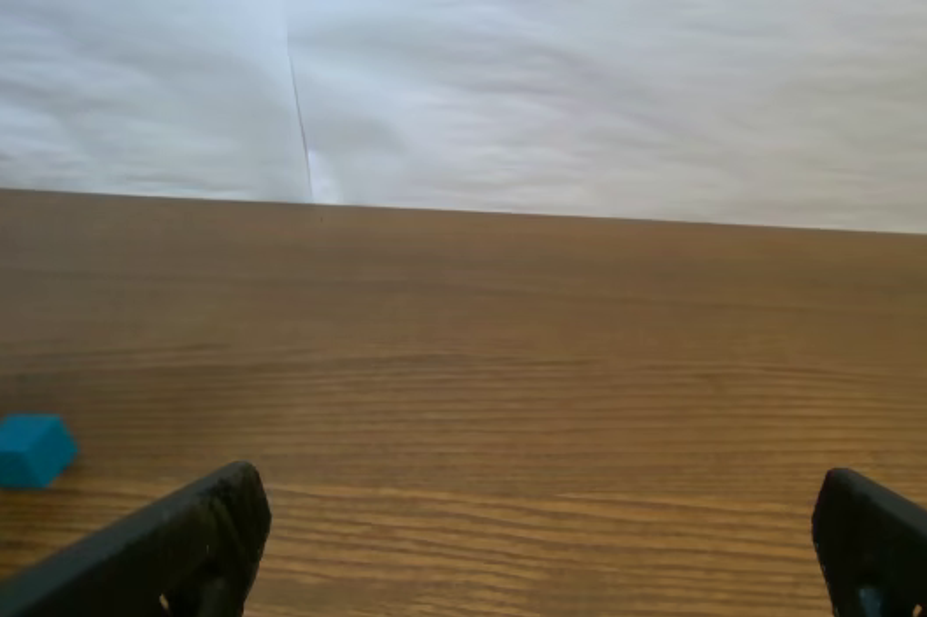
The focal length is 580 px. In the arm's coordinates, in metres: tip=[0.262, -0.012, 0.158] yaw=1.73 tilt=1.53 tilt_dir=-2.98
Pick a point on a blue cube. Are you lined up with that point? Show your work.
Blue cube: pixel (28, 449)
Spot straight below the gripper: below the picture
Offset right in the picture ≈ -0.256 m
Offset up in the picture ≈ 0.140 m
Picture right, in the arm's axes = (cos(yaw), sin(yaw)) = (cos(1.73), sin(1.73)) = (-0.159, 0.987)
Picture up, in the arm's axes = (-sin(yaw), cos(yaw)) = (-0.987, -0.159)
Move = offset right · picture right + offset up · picture up = -0.256 · (-0.159, 0.987) + 0.140 · (-0.987, -0.159) = (-0.097, -0.275) m
Goal = tip + move = (0.262, -0.012) + (-0.097, -0.275) = (0.165, -0.287) m
Length of the move = √((-0.097)² + (-0.275)²) = 0.292 m
Lined up (within 0.02 m)? 0.292 ≥ 0.02, so no
